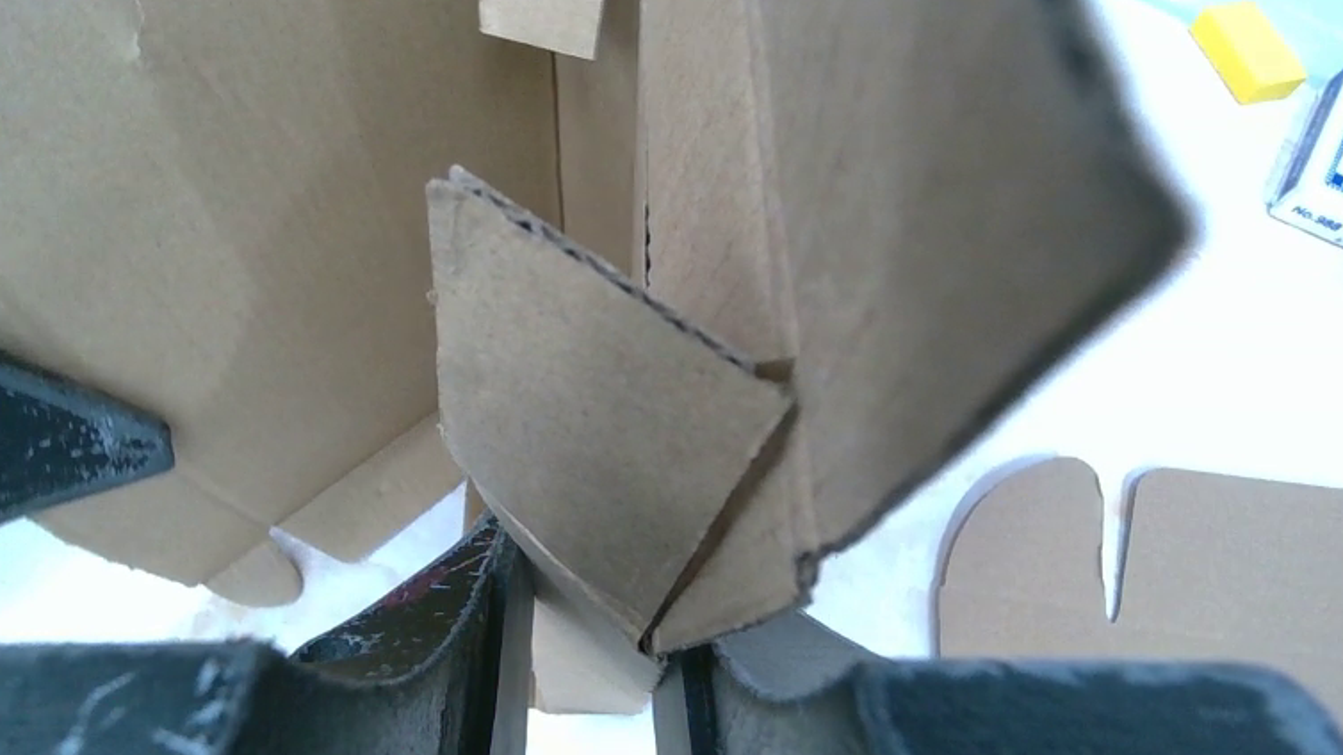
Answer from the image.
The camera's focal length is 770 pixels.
Figure out the length of the yellow block @ (1256,64). In centimetres, please. Roughly is fine. Number only. 5
how far between the cardboard @ (1240,590) and the box @ (1320,180)
In centimetres, please. Roughly is fine. Number only. 18
What width must the gripper clear to close on the yellow block @ (1256,64) in centimetres? Roughly is fine. Number only. 3
Where along the depth axis is the box @ (1320,180), counting from the camera in centimetres? Roughly is fine. Number only. 31
